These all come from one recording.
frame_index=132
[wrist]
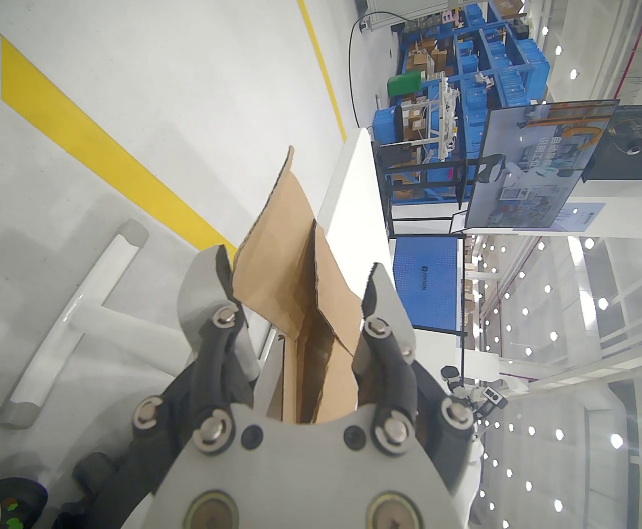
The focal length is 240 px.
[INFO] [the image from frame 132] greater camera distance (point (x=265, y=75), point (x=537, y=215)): point (x=537, y=215)
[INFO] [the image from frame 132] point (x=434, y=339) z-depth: 3.1 meters
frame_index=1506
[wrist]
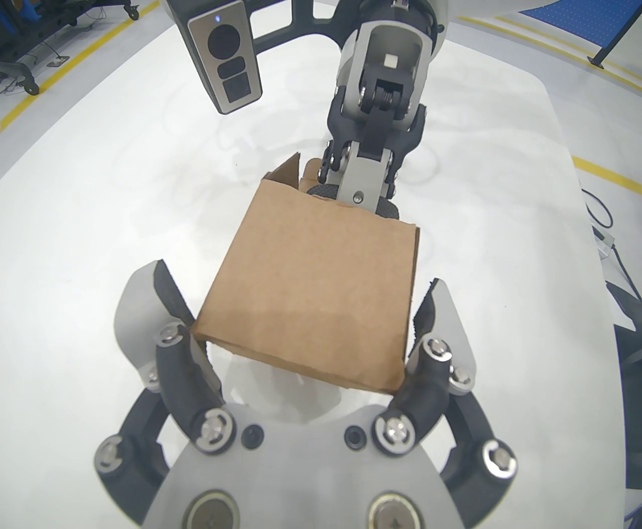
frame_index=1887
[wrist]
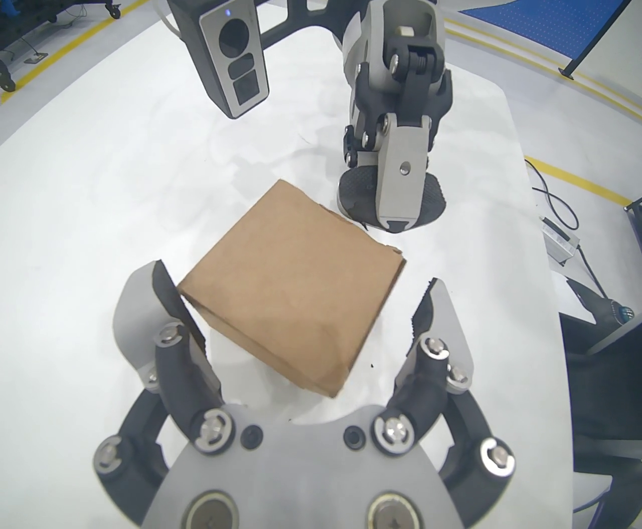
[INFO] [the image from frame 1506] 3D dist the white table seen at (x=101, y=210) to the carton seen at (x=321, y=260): 0.2 meters
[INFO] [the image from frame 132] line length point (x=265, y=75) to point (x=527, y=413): 7.1 meters
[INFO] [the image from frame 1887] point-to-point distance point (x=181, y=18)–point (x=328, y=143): 0.2 meters
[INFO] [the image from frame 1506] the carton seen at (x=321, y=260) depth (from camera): 0.1 meters
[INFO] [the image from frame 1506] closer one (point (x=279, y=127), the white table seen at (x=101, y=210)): the white table seen at (x=101, y=210)
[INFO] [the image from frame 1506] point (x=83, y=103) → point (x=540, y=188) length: 0.5 meters
